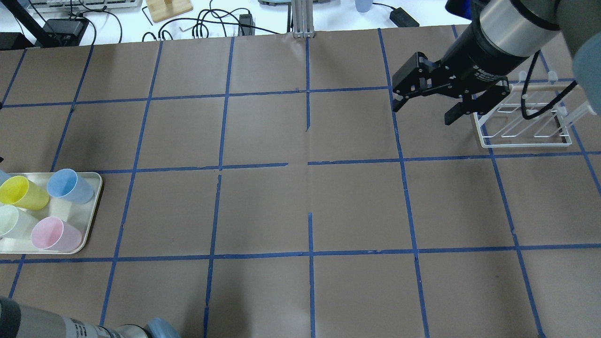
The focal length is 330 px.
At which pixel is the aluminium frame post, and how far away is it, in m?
(302, 14), 0.988 m
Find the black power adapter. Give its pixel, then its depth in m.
(398, 17), 1.162 m
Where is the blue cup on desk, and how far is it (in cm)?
(362, 6), 118.6 cm
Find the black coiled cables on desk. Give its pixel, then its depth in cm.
(241, 17), 121.5 cm
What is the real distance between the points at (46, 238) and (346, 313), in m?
0.727
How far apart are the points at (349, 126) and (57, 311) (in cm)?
85.2
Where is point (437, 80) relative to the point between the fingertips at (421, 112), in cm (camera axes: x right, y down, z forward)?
-1.1, -2.7, -8.8
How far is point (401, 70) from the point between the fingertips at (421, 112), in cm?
11.0
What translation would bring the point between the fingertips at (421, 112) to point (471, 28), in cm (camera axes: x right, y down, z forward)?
0.3, -7.1, -14.8
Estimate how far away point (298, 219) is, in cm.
82.5
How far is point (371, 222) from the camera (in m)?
0.806
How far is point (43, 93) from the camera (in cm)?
104.0
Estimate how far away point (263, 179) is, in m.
0.872
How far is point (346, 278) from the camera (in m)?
0.758
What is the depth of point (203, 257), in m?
0.797
